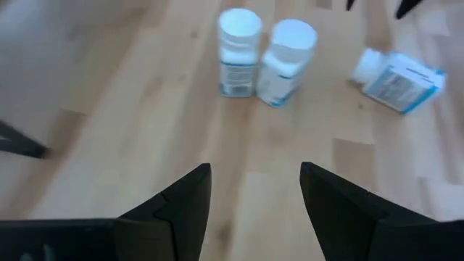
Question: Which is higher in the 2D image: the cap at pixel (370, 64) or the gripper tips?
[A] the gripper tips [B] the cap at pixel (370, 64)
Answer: B

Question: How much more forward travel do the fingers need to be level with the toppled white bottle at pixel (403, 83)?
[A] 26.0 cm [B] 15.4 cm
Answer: B

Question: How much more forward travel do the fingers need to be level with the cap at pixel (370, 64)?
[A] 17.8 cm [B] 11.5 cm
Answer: A

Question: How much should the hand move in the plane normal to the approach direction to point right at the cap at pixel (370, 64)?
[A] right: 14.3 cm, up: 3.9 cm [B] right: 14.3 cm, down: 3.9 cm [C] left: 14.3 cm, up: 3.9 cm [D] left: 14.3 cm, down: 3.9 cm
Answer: A

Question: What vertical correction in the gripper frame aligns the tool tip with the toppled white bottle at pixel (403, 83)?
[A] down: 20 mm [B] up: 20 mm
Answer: B

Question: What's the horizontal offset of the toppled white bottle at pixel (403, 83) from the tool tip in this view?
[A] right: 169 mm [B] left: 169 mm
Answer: A

